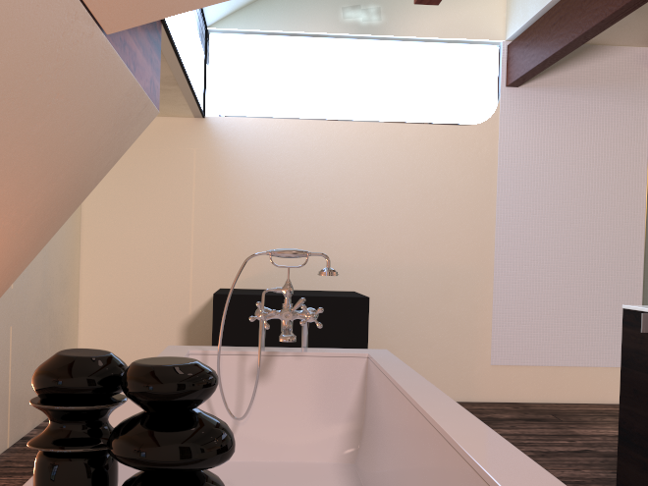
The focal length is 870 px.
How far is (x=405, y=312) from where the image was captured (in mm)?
5998

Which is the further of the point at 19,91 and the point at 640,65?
the point at 640,65

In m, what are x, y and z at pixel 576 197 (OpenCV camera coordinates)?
(1.77, -0.31, 6.09)

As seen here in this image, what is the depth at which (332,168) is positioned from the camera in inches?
235

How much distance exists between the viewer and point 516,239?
6052 mm

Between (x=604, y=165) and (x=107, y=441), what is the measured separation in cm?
557

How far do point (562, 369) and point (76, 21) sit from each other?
4.83 metres

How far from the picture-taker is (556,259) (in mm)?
6071

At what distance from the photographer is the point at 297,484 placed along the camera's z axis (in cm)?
264

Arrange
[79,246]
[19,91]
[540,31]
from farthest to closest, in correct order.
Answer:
[79,246]
[540,31]
[19,91]

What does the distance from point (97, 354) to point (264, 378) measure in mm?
1920

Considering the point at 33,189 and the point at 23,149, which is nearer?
the point at 23,149

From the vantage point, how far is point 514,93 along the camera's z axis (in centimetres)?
609

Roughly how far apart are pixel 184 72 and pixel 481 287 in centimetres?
267

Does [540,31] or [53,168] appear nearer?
[53,168]

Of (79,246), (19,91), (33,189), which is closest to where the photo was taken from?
(19,91)

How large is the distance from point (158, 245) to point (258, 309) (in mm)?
3155

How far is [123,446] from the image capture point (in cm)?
102

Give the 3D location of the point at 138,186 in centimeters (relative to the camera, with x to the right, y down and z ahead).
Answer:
(-125, -38, 588)

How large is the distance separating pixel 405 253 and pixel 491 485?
184 inches

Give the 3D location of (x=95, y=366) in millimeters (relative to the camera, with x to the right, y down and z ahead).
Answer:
(-288, 156, 1091)

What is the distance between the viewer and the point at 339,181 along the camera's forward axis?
235 inches

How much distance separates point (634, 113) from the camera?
614 centimetres
